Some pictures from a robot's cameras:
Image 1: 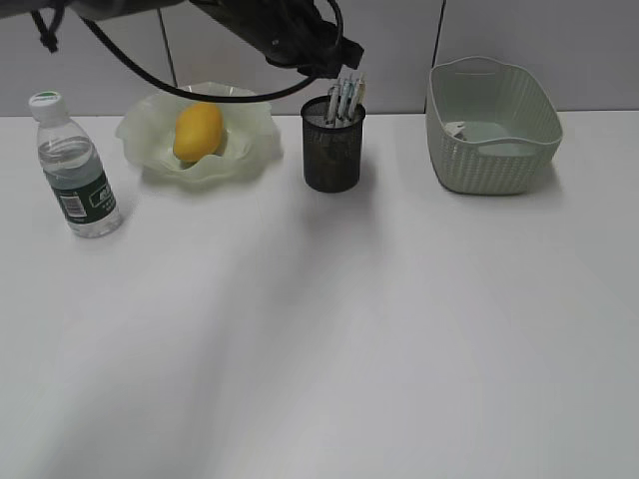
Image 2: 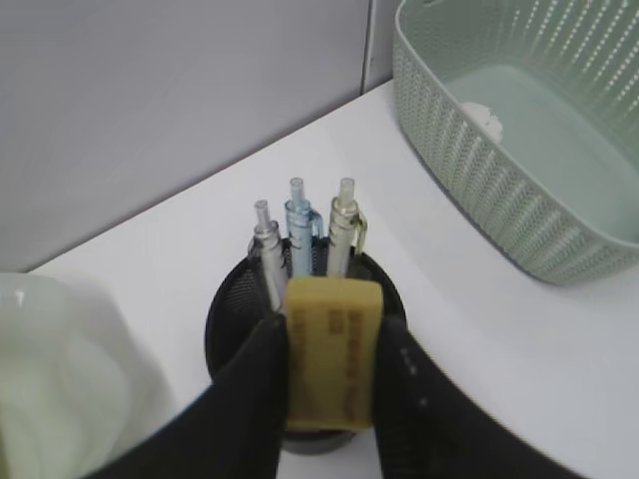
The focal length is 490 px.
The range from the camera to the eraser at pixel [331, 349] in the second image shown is 10.5 cm.
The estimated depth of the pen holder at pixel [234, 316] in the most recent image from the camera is 21.1 cm.
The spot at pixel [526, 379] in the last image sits 28.6 cm from the camera.
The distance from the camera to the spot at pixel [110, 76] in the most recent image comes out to 24.6 cm.
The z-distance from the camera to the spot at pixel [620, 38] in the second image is 32.9 cm.
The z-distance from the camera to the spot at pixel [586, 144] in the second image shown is 36.7 cm.
